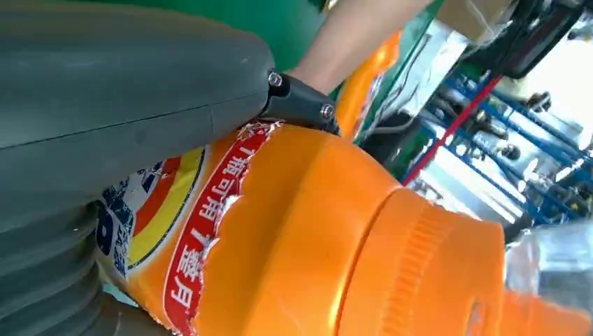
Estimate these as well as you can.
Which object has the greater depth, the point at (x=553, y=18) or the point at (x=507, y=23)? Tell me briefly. It would be the point at (x=553, y=18).
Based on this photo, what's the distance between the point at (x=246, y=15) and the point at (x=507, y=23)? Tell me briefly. About 609 millimeters.
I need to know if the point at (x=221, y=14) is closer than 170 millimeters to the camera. no
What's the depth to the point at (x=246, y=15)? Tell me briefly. The point at (x=246, y=15) sits about 333 millimeters away.
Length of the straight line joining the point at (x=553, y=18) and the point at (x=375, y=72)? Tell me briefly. About 1353 millimeters, straight-line.
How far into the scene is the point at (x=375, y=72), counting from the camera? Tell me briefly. 522 millimeters from the camera.
